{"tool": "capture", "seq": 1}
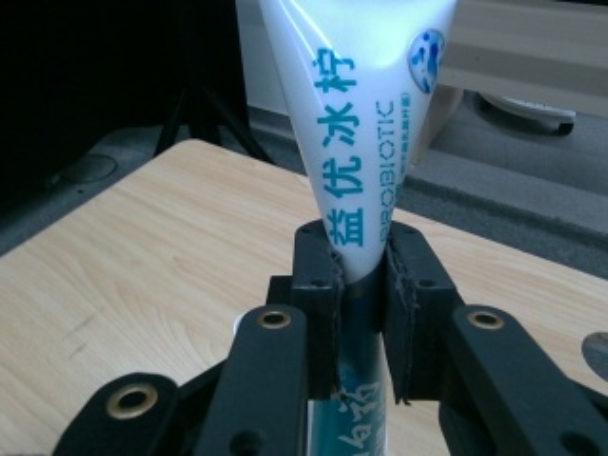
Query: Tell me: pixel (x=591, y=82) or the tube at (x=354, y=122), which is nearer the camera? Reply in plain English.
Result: Between pixel (x=591, y=82) and the tube at (x=354, y=122), the one more in the foreground is the tube at (x=354, y=122).
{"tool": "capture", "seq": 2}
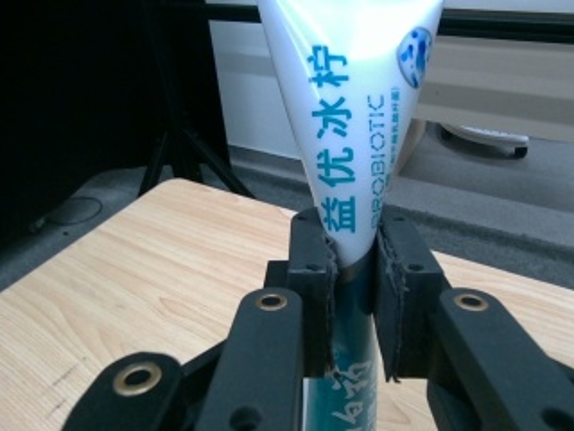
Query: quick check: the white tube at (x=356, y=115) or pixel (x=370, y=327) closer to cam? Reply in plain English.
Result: Weighing the white tube at (x=356, y=115) against pixel (x=370, y=327) for camera distance, the nearer is the white tube at (x=356, y=115).
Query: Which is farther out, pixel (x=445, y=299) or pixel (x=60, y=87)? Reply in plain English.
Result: From the camera's viewpoint, the farther of pixel (x=445, y=299) and pixel (x=60, y=87) is pixel (x=60, y=87).
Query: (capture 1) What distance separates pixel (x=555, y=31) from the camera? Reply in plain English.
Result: Pixel (x=555, y=31) has a depth from the camera of 110.9 centimeters.
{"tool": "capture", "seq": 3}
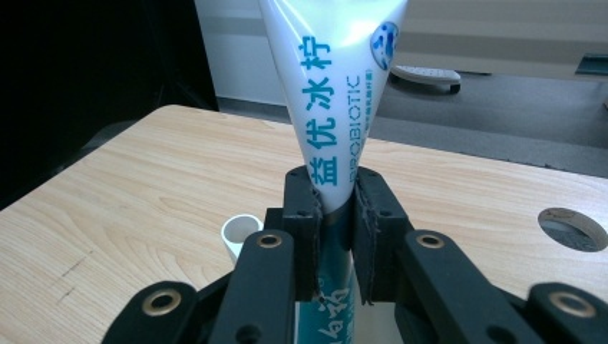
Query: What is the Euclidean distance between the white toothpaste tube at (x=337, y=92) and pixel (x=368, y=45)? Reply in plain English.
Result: Straight-line distance, the white toothpaste tube at (x=337, y=92) to pixel (x=368, y=45): 1.3 centimeters.
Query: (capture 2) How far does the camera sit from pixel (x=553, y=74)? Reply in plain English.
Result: From the lens, pixel (x=553, y=74) is about 109.2 centimeters away.
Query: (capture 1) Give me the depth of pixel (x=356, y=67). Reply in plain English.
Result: The depth at pixel (x=356, y=67) is 7.2 centimeters.
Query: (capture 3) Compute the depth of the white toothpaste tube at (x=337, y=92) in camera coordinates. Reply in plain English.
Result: The distance between the lens and the white toothpaste tube at (x=337, y=92) is 7.6 centimeters.
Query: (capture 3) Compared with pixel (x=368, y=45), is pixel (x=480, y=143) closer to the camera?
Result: no
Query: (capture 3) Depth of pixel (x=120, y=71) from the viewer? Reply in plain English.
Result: The distance from the camera to pixel (x=120, y=71) is 126.4 centimeters.
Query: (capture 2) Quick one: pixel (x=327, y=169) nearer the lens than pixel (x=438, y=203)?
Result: yes
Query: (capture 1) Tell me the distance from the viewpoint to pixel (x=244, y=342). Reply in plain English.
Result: Pixel (x=244, y=342) sits 6.4 centimeters from the camera.
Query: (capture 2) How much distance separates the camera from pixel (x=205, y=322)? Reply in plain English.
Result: Along the camera's viewing axis, pixel (x=205, y=322) is 37.0 centimeters out.
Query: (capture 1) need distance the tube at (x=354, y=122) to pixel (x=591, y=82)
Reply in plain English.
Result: In the real scene, the tube at (x=354, y=122) and pixel (x=591, y=82) are separated by 138.5 centimeters, point to point.
